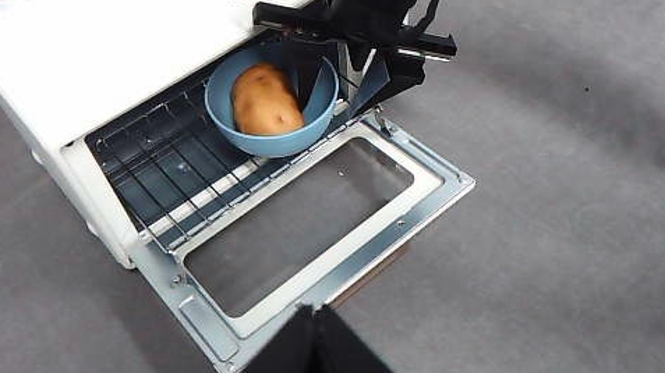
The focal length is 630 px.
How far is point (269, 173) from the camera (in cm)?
61.9
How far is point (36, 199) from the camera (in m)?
0.682
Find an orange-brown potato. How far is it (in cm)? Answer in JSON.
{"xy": [265, 103], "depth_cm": 55.4}
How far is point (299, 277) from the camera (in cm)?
55.3
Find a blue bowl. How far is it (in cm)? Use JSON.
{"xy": [318, 113], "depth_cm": 57.7}
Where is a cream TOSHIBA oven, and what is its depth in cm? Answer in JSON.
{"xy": [98, 54], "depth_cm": 49.9}
